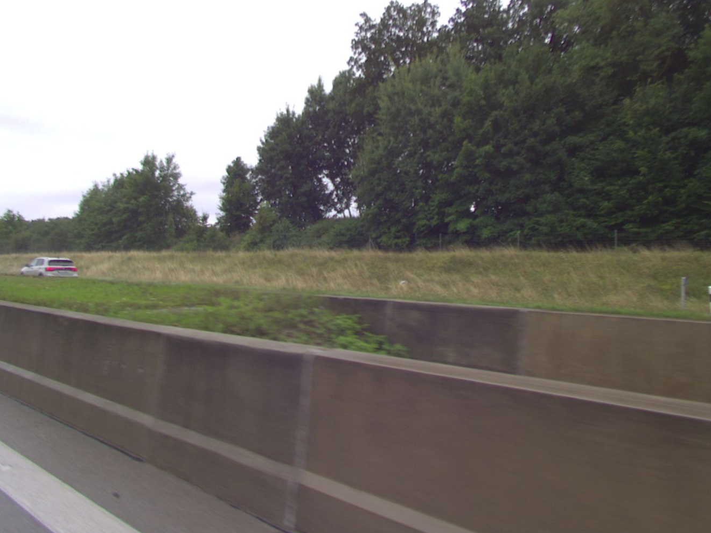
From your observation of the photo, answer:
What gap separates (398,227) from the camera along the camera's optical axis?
148ft

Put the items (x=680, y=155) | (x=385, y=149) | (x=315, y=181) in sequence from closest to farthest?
1. (x=680, y=155)
2. (x=385, y=149)
3. (x=315, y=181)

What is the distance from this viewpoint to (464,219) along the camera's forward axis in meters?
42.6

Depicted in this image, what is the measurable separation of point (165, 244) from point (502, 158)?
50.5m

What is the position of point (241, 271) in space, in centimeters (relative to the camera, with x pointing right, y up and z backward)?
(-861, -31, -4013)

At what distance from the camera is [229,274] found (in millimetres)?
40410

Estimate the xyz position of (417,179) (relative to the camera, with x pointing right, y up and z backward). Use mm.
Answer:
(4976, 6936, -43940)

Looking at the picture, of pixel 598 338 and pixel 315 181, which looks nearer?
pixel 598 338

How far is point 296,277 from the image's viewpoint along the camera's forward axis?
117 feet

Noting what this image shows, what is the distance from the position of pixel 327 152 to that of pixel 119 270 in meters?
26.1

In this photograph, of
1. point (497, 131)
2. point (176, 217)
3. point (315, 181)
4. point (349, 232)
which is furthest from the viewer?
point (176, 217)

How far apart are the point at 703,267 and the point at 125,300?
24358 mm

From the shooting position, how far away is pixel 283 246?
182 ft

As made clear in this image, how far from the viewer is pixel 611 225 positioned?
1358 inches

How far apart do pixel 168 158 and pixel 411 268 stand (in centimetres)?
5252

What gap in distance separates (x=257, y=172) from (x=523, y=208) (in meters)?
33.5

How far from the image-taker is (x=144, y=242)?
234ft

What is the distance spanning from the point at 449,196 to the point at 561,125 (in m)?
9.34

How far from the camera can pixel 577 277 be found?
2583cm

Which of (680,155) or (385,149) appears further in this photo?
(385,149)

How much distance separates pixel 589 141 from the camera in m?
36.5

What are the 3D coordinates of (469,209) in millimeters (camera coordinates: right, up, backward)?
(8622, 4257, -41383)

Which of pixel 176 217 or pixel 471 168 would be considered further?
pixel 176 217
